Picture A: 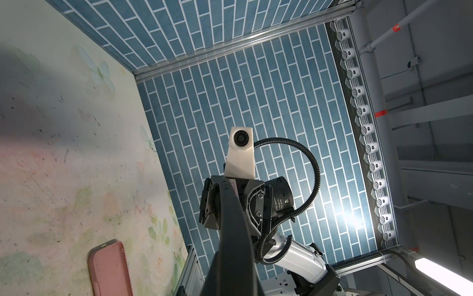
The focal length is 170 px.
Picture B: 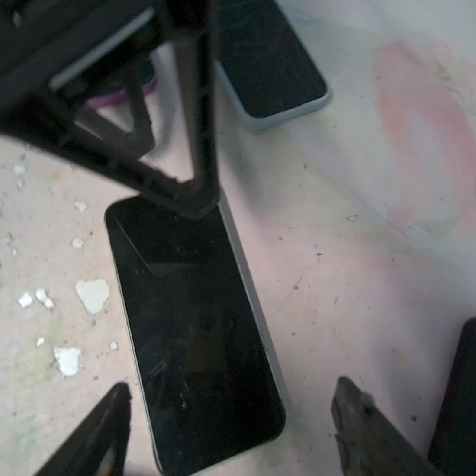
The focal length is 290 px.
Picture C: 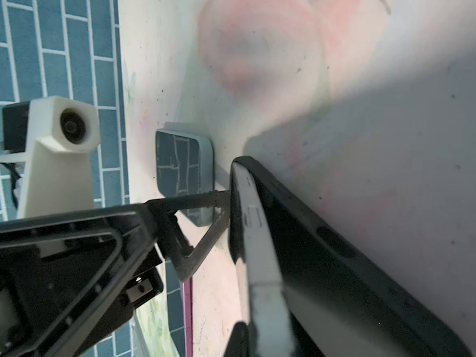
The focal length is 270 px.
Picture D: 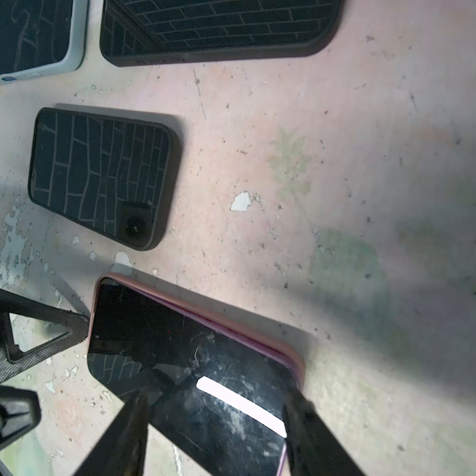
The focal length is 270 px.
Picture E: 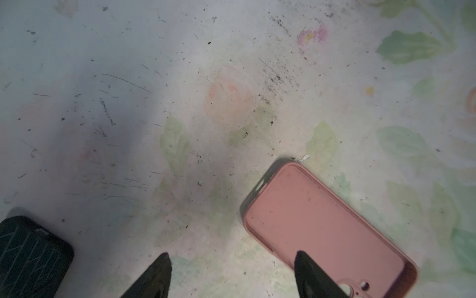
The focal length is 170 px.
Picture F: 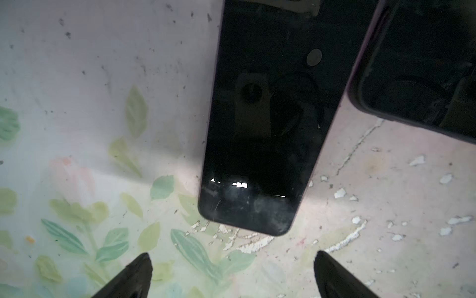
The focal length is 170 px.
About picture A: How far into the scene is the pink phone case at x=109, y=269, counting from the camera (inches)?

11.9

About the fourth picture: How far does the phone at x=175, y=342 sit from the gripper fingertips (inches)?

2.8

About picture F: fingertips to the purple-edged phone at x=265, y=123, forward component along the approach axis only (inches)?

1.5

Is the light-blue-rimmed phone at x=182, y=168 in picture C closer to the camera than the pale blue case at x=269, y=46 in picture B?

No.

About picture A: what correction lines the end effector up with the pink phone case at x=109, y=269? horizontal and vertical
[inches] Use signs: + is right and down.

(-8.6, +8.3)

